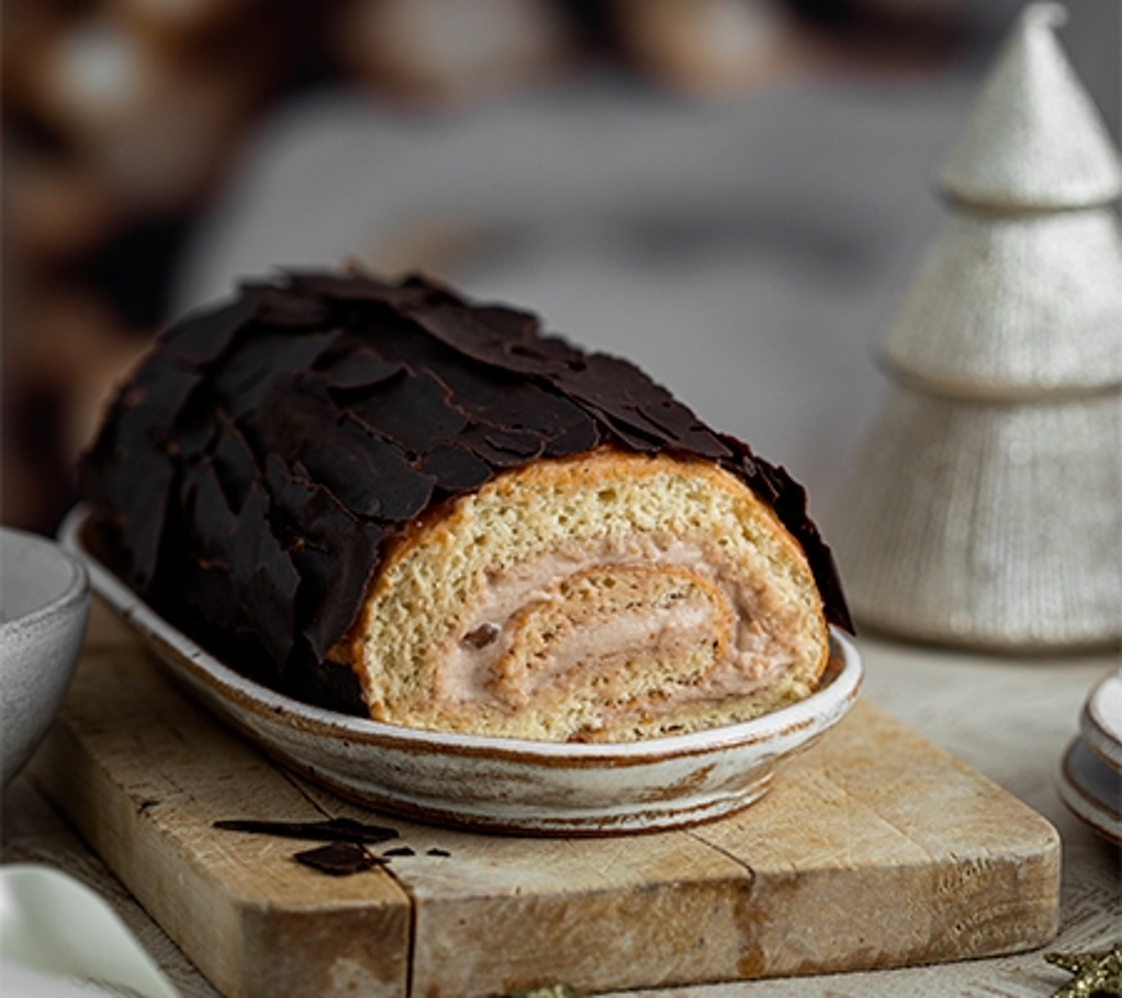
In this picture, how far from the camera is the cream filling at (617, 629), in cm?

about 62.1 cm

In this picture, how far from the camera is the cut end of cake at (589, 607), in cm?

about 61.8 cm

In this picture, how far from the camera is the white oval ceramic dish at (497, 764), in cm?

about 59.6 cm

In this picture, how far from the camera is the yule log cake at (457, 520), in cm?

about 60.6 cm

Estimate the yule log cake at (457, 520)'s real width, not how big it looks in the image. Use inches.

about 3.6 in

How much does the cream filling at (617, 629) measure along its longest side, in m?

about 0.078 m

